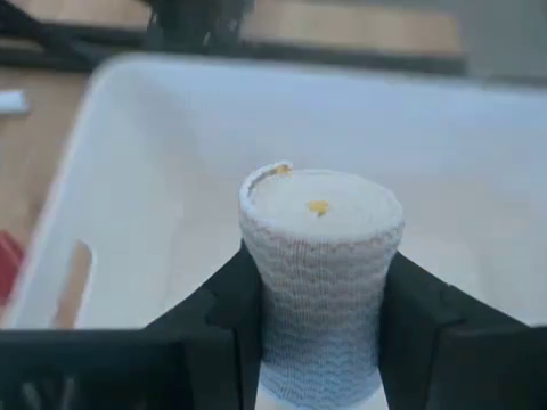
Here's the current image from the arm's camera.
Would you say the white gauze roll near (320, 268) sits under 100 millimeters away from the camera? (Y/N) Y
quick check: point (233, 76) or point (405, 37) closer to cam? Point (233, 76) is closer to the camera.
Find the depth of point (78, 99). Somewhere near 472 millimeters.
Distance from camera: which is greater, point (383, 48) or point (452, 181)? Point (383, 48) lies farther out.
How far off is the white gauze roll near (320, 268) from point (233, 76)? About 177 millimeters.
